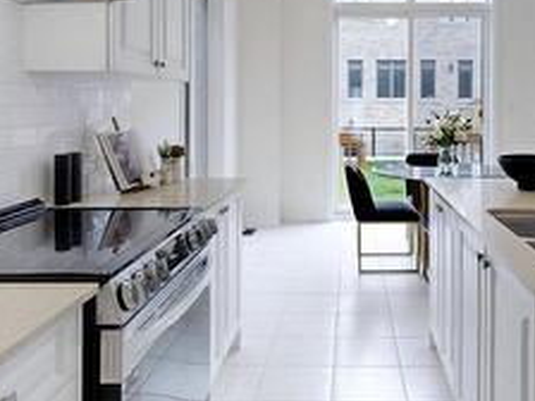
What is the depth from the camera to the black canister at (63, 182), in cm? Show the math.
Edge pixels: (62, 153), (62, 205)
True size parallel to the image plane: about 19.8 cm
Apparent size = 205 - 153 = 52 px
Focal length: about 670 px
Distance = focal length * true size / apparent size = 670 * 19.8 / 52 = 255.1 cm
